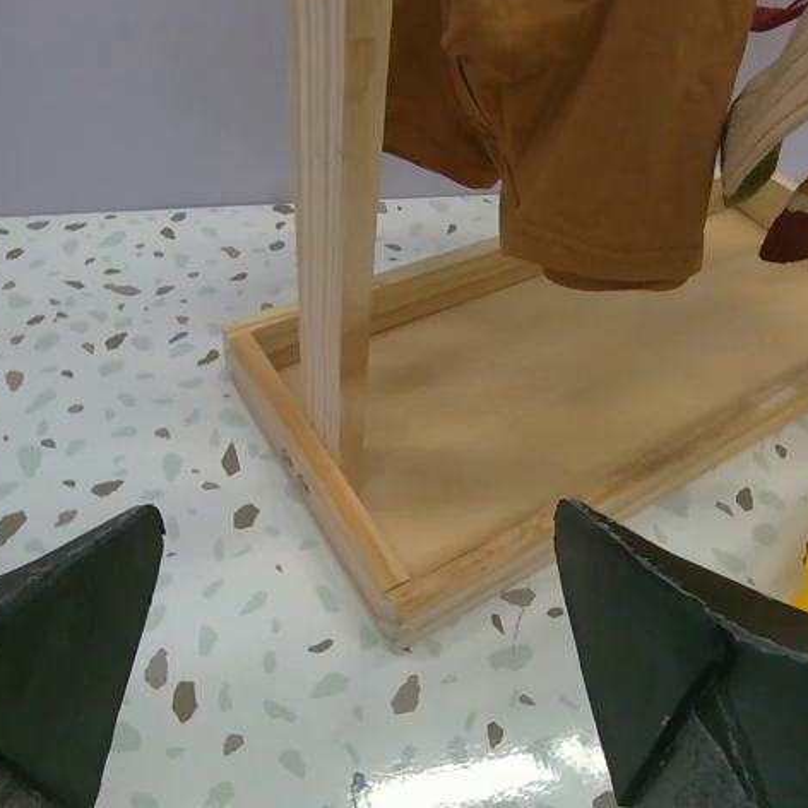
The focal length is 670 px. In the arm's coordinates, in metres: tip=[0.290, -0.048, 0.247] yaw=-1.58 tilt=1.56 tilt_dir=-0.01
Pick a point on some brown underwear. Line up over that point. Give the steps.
Brown underwear: at (591, 125)
Where the gripper would land: (343, 772)
Offset right in the image ≈ 0.087 m
Offset up in the image ≈ 0.180 m
Image right, in the arm's axes = (cos(yaw), sin(yaw)) = (cos(-1.58), sin(-1.58)) = (-0.009, -1.000)
Image up, in the arm's axes = (-sin(yaw), cos(yaw)) = (1.000, -0.009)
Move = offset right · image right + offset up · image up = 0.087 · (-0.009, -1.000) + 0.180 · (1.000, -0.009) = (0.179, -0.089) m
Target = tip + move = (0.290, -0.048) + (0.179, -0.089) = (0.469, -0.137) m
Distance to move = √(0.179² + (-0.089)²) = 0.200 m
Lined up to begin with (within 0.02 m)? 0.200 ≥ 0.02, so no
